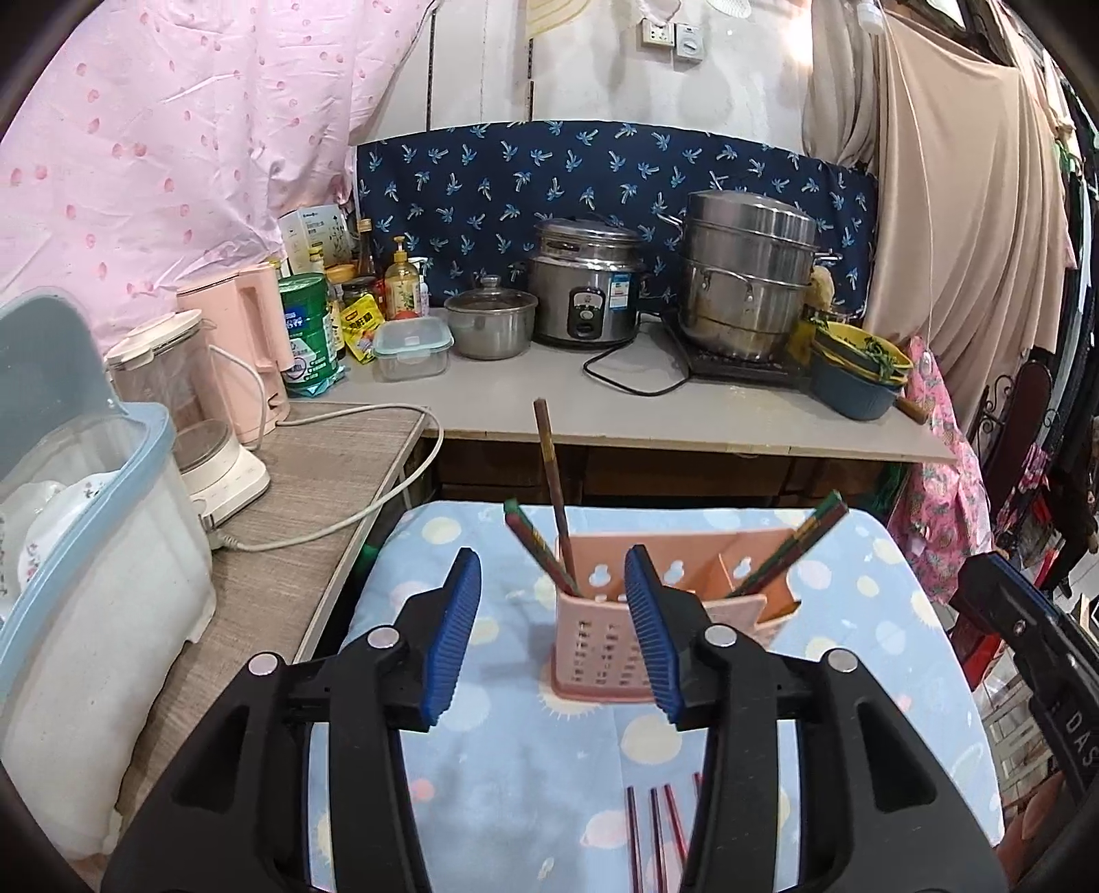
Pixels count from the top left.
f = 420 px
The side table at x=289, y=523 is how far from the rice cooker at x=588, y=282 in millimetres?
Approx. 665 mm
distance from camera to the blender at x=200, y=413 in millimetres?
Approx. 449 mm
I'm trying to tell which is farther from the camera, the pink perforated utensil holder at x=605, y=643 or the counter at x=687, y=413.
The counter
